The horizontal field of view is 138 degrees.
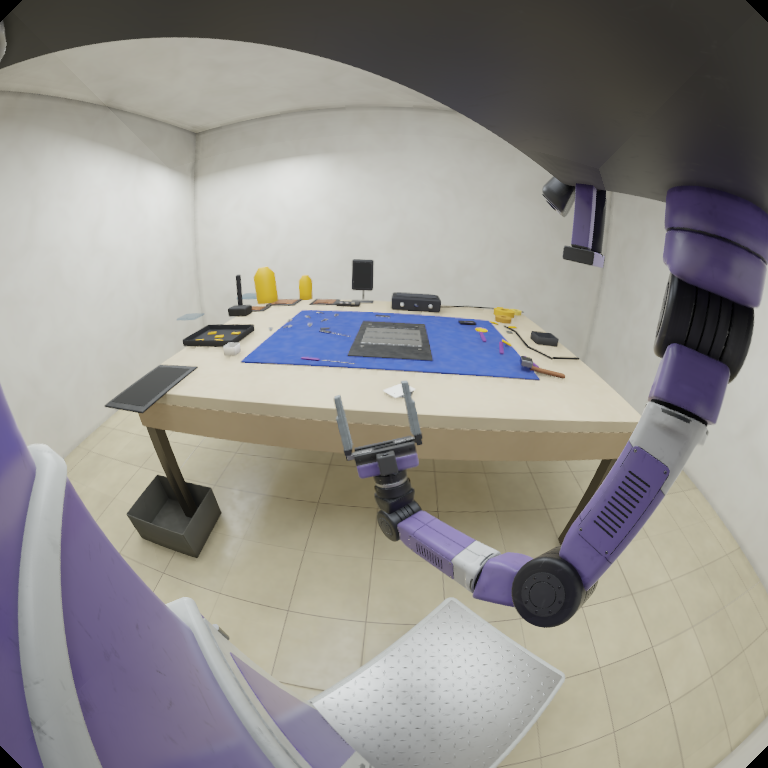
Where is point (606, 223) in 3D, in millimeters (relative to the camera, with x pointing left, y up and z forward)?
(-2417, 1744, 2551)

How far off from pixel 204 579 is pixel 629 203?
4285mm

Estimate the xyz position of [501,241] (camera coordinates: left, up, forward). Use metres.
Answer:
(-1.169, 1.417, 2.798)

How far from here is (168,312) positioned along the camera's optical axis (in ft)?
8.817

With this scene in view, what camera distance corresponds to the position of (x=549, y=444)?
925mm

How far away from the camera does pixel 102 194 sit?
146.7cm

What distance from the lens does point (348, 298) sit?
3170mm

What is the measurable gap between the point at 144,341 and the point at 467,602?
3168 mm

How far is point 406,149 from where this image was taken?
8.051 feet

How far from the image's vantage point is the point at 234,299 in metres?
3.222

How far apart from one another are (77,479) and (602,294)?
494.4 centimetres

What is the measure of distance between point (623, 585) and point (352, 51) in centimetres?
179.5

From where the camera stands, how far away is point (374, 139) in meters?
2.420

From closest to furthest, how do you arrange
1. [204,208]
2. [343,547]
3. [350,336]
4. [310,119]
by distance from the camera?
[343,547]
[350,336]
[310,119]
[204,208]

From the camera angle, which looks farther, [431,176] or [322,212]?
[322,212]

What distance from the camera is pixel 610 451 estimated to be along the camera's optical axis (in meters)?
0.930

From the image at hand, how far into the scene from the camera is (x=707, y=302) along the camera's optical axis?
0.203 metres

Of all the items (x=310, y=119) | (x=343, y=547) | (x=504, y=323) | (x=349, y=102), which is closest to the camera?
(x=343, y=547)

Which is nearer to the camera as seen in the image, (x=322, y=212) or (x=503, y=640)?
(x=503, y=640)

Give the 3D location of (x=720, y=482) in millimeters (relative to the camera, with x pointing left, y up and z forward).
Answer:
(-2261, -662, 1191)

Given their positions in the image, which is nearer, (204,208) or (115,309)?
(115,309)

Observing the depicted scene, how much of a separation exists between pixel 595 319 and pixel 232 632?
405.1 centimetres

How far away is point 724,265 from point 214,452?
86.38 inches
